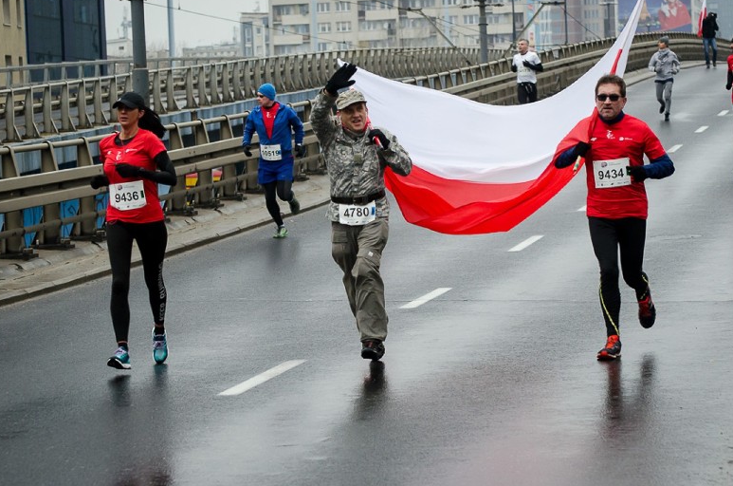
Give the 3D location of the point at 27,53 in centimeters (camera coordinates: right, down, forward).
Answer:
(-1711, -956, 7885)

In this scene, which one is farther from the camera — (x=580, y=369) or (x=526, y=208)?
(x=526, y=208)

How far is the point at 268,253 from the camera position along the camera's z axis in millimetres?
18563

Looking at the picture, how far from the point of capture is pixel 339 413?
9.00 metres

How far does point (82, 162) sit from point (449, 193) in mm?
8734

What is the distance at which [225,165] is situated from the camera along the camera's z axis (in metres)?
23.3

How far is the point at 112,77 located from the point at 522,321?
33778 millimetres

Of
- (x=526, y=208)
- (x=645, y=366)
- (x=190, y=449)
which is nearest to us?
(x=190, y=449)

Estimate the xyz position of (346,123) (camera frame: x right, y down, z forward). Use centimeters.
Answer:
(-14, -82, 1081)

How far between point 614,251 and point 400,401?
7.33ft

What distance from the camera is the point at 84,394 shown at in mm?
10019

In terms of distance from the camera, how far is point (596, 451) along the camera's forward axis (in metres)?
7.77

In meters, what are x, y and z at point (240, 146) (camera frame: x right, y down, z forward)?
(-1.91, -1.46, 23.67)

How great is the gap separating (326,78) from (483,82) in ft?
78.5

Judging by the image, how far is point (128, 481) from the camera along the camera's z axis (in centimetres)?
747

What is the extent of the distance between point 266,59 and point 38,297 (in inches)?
1798

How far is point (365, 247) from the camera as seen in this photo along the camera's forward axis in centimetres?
1074

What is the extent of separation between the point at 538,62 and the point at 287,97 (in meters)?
21.4

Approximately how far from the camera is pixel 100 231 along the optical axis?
19.0 metres

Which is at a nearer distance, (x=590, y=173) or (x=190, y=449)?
(x=190, y=449)

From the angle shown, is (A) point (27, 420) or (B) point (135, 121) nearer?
(A) point (27, 420)

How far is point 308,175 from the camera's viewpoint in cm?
2731

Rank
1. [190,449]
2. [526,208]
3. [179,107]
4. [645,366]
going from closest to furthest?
[190,449] → [645,366] → [526,208] → [179,107]
